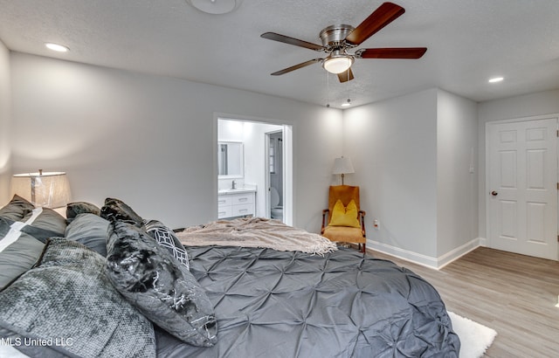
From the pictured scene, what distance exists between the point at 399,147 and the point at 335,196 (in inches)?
51.0

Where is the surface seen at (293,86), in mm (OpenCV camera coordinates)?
(184, -1250, 3463)

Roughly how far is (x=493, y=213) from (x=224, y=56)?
16.1ft

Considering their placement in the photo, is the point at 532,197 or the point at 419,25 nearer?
the point at 419,25

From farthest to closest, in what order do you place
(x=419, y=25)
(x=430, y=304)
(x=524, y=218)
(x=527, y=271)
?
1. (x=524, y=218)
2. (x=527, y=271)
3. (x=419, y=25)
4. (x=430, y=304)

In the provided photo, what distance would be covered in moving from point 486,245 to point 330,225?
109 inches

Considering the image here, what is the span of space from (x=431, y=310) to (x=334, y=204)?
2.89 meters

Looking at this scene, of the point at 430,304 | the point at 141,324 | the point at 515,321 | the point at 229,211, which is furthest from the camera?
the point at 229,211

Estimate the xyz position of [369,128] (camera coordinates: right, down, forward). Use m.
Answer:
(1.53, -0.86, 4.38)

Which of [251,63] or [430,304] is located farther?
[251,63]

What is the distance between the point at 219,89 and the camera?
3.45 m

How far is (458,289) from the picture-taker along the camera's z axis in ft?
9.64

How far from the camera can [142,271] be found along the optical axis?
889mm

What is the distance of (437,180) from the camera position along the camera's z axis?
3492mm

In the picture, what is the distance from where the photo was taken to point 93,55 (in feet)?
8.04

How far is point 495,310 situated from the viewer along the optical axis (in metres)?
2.50

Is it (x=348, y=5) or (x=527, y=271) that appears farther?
(x=527, y=271)

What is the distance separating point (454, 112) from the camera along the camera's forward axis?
150 inches

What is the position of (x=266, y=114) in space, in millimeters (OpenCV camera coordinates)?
(-192, -971, 3861)

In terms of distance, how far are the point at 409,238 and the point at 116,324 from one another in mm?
3936

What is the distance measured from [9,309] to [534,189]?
18.5 ft

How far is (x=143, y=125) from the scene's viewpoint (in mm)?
2971

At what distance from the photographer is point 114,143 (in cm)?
282
